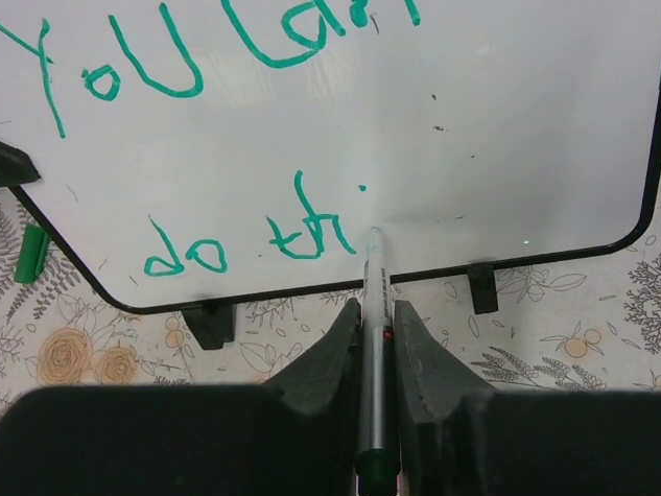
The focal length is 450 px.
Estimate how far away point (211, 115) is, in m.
0.193
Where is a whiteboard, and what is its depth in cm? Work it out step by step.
Pixel: (521, 116)
Opposite edges: (29, 156), (655, 156)
Size in pixels = 655 − 29 = 626 px
Physical size ≈ 28.7 cm
Depth = focal length × physical size / size in pixels = 450 × 28.7 / 626 = 20.6 cm
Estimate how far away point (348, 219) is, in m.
0.224
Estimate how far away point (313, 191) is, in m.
0.215
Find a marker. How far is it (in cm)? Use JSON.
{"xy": [373, 360], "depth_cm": 11.2}
